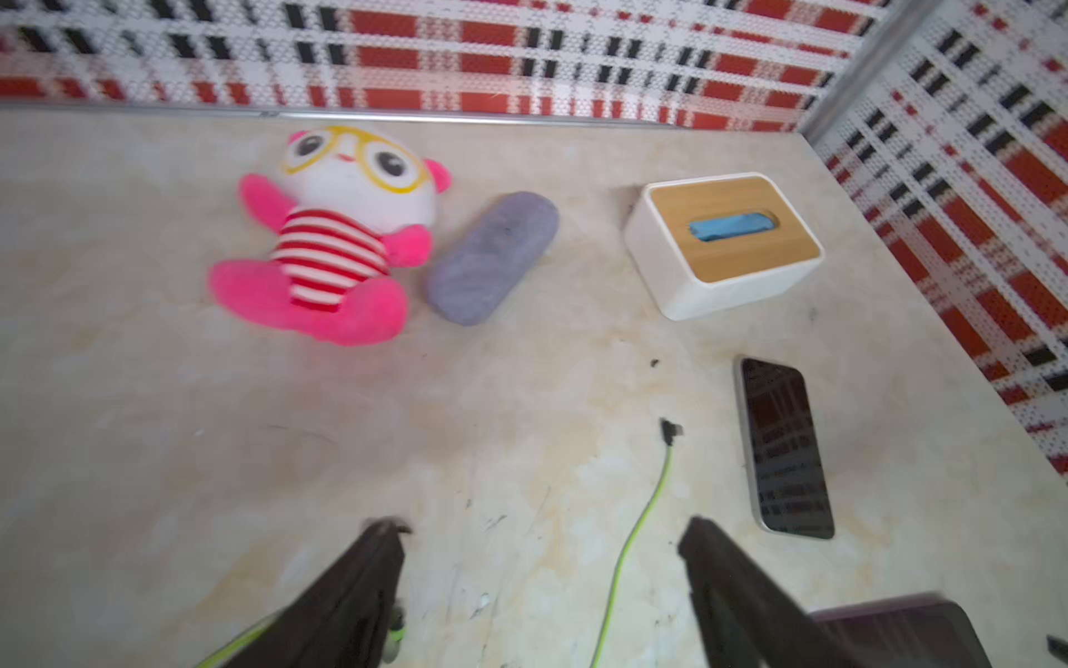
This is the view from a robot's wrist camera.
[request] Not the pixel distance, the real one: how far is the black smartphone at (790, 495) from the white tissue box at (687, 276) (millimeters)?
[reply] 196 mm
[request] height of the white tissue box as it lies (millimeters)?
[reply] 63 mm
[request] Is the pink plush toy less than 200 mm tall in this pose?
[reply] yep
